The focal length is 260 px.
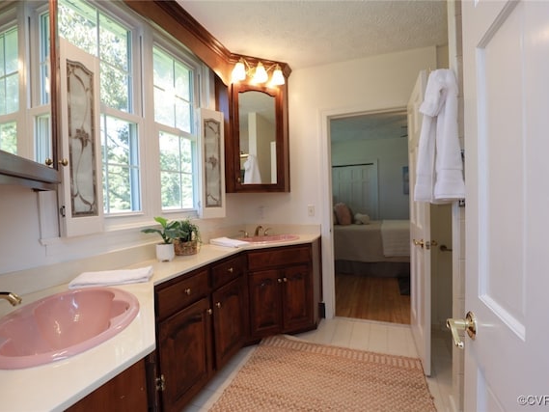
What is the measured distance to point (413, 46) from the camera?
2.30 m

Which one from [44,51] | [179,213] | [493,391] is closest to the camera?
[493,391]

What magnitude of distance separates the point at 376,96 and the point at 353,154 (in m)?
3.88

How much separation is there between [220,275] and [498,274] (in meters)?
1.48

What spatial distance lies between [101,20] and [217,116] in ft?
3.16

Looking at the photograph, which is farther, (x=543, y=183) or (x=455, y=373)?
(x=455, y=373)

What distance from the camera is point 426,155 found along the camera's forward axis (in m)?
1.45

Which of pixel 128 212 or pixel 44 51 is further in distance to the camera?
pixel 128 212

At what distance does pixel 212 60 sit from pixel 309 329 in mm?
2444

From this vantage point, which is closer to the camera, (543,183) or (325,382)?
(543,183)

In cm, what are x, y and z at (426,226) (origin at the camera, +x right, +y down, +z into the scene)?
(98, 13, 171)

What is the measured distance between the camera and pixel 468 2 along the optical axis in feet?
2.26

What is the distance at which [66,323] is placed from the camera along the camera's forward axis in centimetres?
97

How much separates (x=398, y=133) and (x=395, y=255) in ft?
9.33

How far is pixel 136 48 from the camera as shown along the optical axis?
1.79 meters

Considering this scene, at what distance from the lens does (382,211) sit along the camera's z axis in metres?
6.03

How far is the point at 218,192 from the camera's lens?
7.64 ft

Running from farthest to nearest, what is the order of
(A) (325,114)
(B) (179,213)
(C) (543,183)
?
(A) (325,114)
(B) (179,213)
(C) (543,183)

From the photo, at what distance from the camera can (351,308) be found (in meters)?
2.89

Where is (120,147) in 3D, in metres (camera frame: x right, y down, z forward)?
(-1.00, -0.38, 1.68)

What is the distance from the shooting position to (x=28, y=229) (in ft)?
3.72

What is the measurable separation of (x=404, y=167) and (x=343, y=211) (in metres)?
2.04

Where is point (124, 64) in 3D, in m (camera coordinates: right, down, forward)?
(-1.00, -0.95, 1.74)
